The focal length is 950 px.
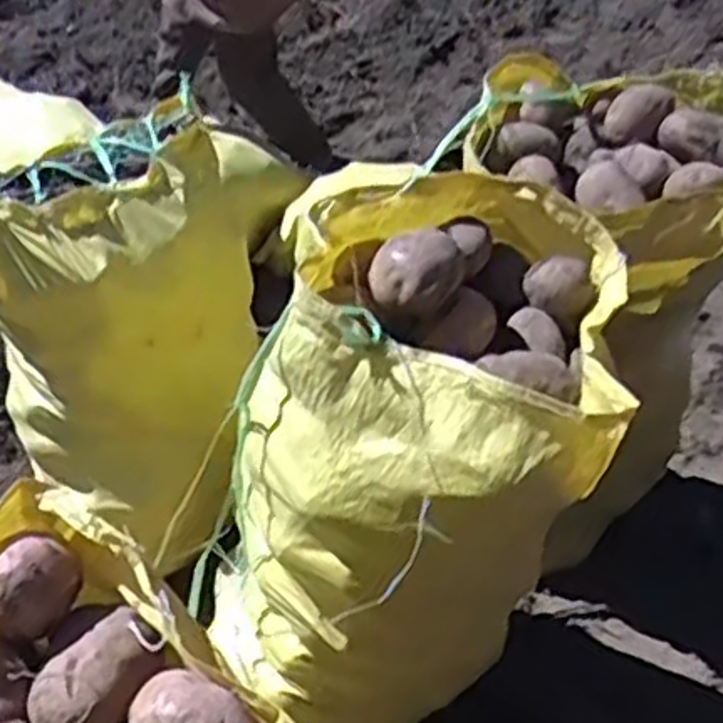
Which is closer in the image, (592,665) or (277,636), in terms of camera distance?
(277,636)

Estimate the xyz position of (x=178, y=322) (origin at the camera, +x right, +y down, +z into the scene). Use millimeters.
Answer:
(-239, -50, 1232)

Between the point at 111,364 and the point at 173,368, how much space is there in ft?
0.27

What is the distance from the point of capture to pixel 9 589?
596 millimetres

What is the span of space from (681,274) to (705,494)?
2.325ft

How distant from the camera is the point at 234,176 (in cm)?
251.6

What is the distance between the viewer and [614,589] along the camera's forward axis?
4.878 ft

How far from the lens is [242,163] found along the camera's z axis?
251.9cm

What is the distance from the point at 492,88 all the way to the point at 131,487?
750mm

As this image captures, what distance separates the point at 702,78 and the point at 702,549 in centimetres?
71.8

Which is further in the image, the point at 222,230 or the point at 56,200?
the point at 222,230

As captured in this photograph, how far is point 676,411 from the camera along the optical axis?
58.73 inches

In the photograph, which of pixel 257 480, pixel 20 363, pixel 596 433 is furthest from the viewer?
pixel 20 363

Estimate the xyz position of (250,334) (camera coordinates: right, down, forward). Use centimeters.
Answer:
(-15.3, -3.7, 130.3)

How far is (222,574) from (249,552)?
227 mm

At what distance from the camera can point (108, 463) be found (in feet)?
4.47

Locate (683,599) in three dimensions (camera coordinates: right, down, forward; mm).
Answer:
(491, 364, 1482)

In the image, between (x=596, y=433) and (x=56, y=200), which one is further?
(x=56, y=200)

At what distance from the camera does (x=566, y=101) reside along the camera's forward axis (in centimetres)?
121.3

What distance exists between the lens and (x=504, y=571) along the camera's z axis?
1001 mm

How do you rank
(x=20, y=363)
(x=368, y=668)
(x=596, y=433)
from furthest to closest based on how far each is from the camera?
(x=20, y=363), (x=368, y=668), (x=596, y=433)

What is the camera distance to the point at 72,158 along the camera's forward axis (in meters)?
1.24

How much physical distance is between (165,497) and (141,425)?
15.2 centimetres
